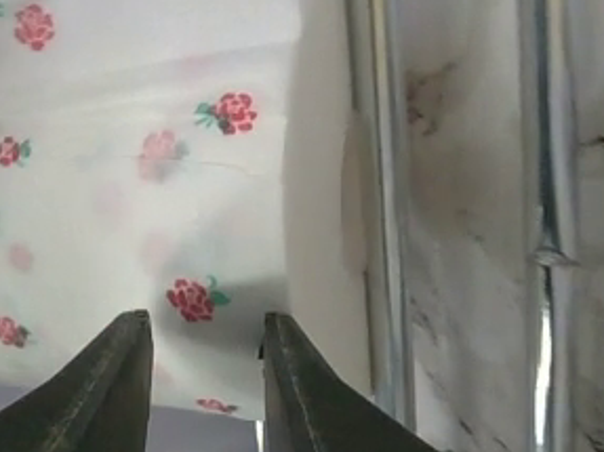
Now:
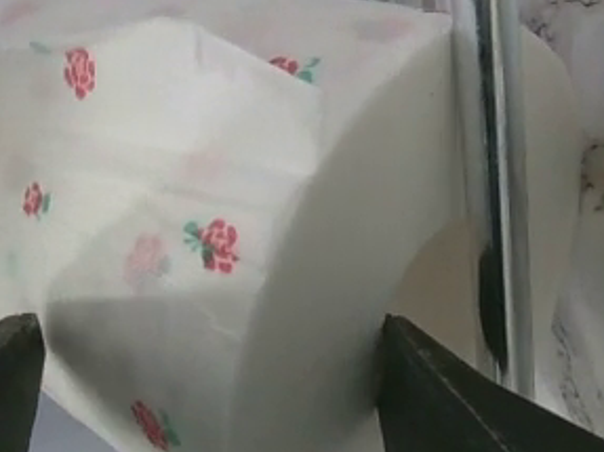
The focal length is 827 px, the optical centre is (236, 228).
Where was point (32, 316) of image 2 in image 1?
moved
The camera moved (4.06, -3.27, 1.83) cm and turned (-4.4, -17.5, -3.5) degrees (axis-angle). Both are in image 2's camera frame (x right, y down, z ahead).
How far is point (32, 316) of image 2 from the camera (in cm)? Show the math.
Match in image 1: it moved, so can't triangulate
Depth by eye ~ 14.6 cm
